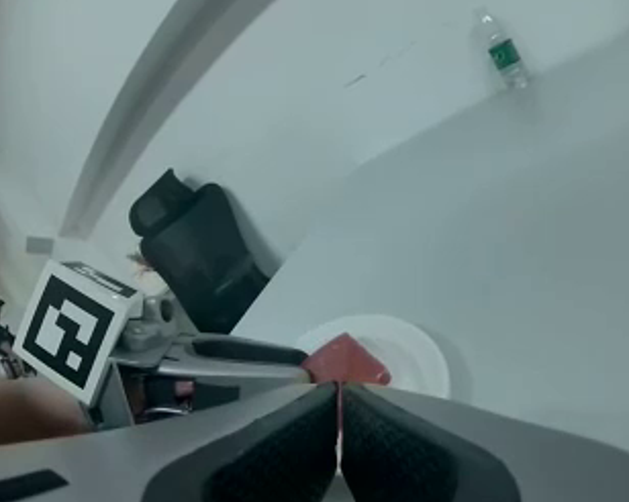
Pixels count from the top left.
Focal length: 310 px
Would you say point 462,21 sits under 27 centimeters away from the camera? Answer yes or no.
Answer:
no
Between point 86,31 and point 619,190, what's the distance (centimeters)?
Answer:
153.0 centimeters
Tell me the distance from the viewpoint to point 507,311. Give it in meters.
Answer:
0.178 meters
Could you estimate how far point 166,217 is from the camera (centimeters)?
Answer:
125.3 centimeters
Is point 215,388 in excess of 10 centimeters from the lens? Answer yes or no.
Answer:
yes
